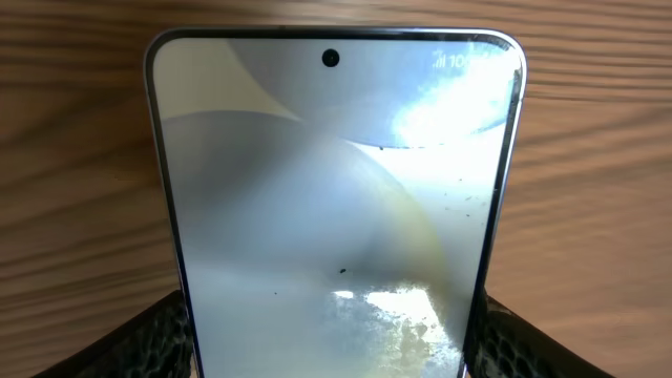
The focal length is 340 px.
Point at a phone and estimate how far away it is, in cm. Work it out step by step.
Location: (334, 130)
Endpoints: (168, 202), (500, 202)
Span in the image = 500 - 168 = 332 px
True span ≈ 7.0 cm
Distance from the camera = focal length * true span / span in the image = 340 * 7.0 / 332 = 7.2 cm
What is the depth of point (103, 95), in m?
0.104
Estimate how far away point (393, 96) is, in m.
0.063
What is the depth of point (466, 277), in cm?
7.8
